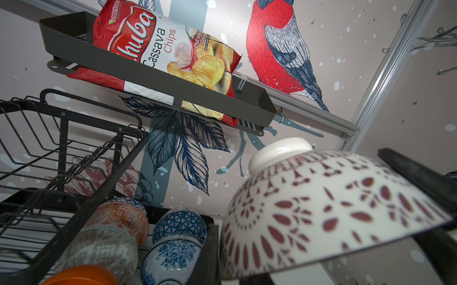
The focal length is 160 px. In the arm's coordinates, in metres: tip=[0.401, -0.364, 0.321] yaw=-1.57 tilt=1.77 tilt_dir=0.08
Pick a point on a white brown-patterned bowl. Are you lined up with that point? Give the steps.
White brown-patterned bowl: pixel (327, 204)
Spot straight below the gripper: (226, 231)
Gap right in the picture: about 0.019 m
Gap up in the picture: about -0.030 m, after correcting for the viewing angle (in raw pixels, the point is above the landing spot)
Picture right, in the arm's axes = (cos(yaw), sin(yaw)) = (cos(-1.57), sin(-1.57)) = (0.001, -1.000)
Picture up, in the arm's axes = (-sin(yaw), cos(yaw)) = (1.000, 0.001)
Move = gap right * picture right + gap up * picture up = 0.019 * (0.001, -1.000) + (-0.030) * (1.000, 0.001) = (-0.030, -0.019) m
New position = tip + move = (0.401, -0.364) + (-0.030, -0.019) = (0.371, -0.383) m
Length of the move = sqrt((-0.030)^2 + (-0.019)^2) = 0.036 m
Lined up (within 0.02 m)? 0.036 >= 0.02, so no
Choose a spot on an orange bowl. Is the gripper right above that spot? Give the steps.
Orange bowl: pixel (83, 274)
Spot straight below the gripper: (226, 231)
Gap right in the picture: about -0.122 m
Gap up in the picture: about 0.080 m, after correcting for the viewing angle (in raw pixels, the point is below the landing spot)
Picture right, in the arm's axes = (cos(yaw), sin(yaw)) = (cos(-1.57), sin(-1.57)) = (0.001, -1.000)
Picture up, in the arm's axes = (-sin(yaw), cos(yaw)) = (1.000, 0.001)
Move = gap right * picture right + gap up * picture up = -0.122 * (0.001, -1.000) + 0.080 * (1.000, 0.001) = (0.080, 0.122) m
New position = tip + move = (0.401, -0.364) + (0.080, 0.122) = (0.481, -0.242) m
Length of the move = sqrt(0.080^2 + 0.122^2) = 0.146 m
Lined up (within 0.02 m)? 0.146 >= 0.02, so no
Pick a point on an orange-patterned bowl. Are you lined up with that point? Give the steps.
Orange-patterned bowl: pixel (122, 213)
Spot straight below the gripper: (226, 231)
Gap right in the picture: about -0.138 m
Gap up in the picture: about 0.188 m
Picture right, in the arm's axes = (cos(yaw), sin(yaw)) = (cos(-1.57), sin(-1.57)) = (0.001, -1.000)
Picture up, in the arm's axes = (-sin(yaw), cos(yaw)) = (1.000, 0.001)
Move = gap right * picture right + gap up * picture up = -0.138 * (0.001, -1.000) + 0.188 * (1.000, 0.001) = (0.188, 0.138) m
New position = tip + move = (0.401, -0.364) + (0.188, 0.138) = (0.589, -0.226) m
Length of the move = sqrt(0.188^2 + 0.138^2) = 0.233 m
Lined up (within 0.02 m)? 0.233 >= 0.02, so no
